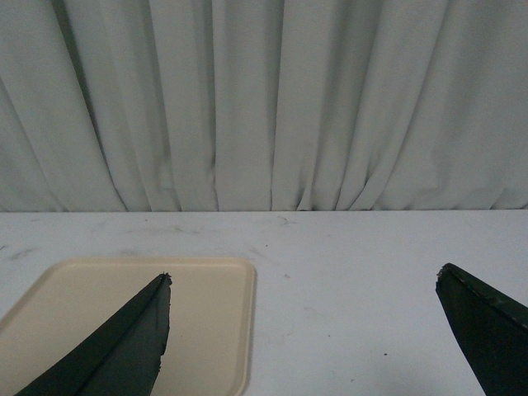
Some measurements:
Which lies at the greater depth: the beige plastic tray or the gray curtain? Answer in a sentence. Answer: Of the beige plastic tray and the gray curtain, the more distant from the viewpoint is the gray curtain.
